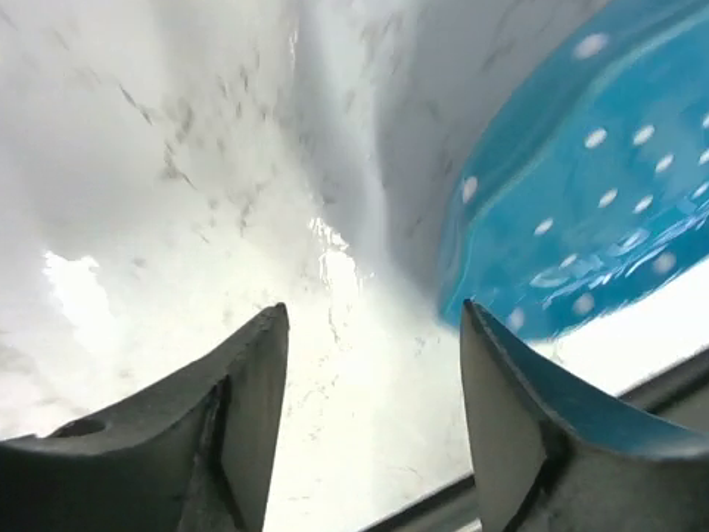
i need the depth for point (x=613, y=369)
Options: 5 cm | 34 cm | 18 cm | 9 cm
34 cm
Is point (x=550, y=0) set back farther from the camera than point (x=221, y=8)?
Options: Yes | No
Yes
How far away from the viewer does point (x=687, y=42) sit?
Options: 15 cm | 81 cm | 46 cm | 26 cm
15 cm
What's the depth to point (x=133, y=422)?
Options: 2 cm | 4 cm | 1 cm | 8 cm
8 cm
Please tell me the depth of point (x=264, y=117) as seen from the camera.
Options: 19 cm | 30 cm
19 cm
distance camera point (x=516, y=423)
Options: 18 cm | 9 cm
9 cm
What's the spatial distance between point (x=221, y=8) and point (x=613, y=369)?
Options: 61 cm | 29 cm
29 cm
